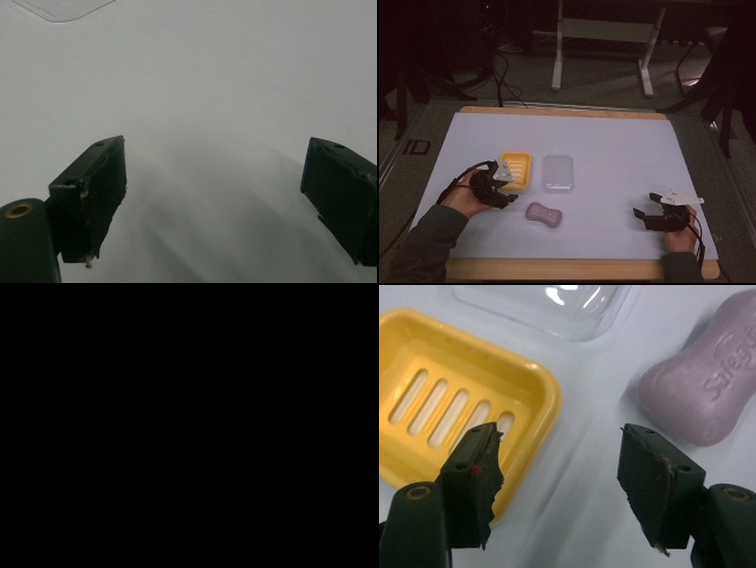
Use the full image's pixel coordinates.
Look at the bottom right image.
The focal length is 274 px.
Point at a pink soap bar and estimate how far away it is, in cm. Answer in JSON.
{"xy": [727, 361], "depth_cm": 13.0}
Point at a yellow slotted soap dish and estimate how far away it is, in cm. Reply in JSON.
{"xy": [438, 403], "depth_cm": 17.7}
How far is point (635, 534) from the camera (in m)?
0.147
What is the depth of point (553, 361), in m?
0.180
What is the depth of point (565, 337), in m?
0.183
